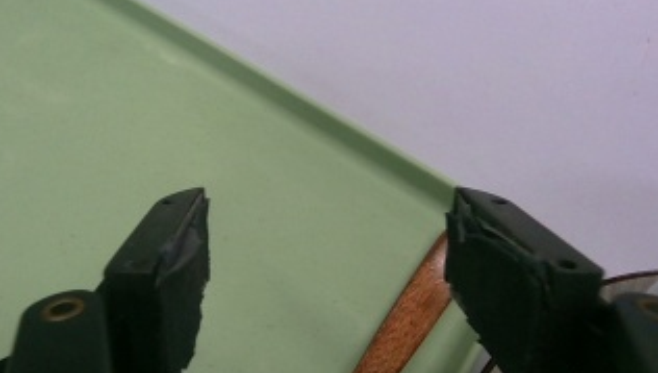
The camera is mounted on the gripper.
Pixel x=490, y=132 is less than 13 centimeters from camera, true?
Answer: no
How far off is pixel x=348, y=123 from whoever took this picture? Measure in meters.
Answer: 0.192
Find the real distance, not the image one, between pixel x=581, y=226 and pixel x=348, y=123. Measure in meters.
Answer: 0.102
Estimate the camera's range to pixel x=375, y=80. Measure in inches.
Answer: 8.7
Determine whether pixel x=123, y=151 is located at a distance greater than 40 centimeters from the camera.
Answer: no
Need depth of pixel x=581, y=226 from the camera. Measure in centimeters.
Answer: 18.9
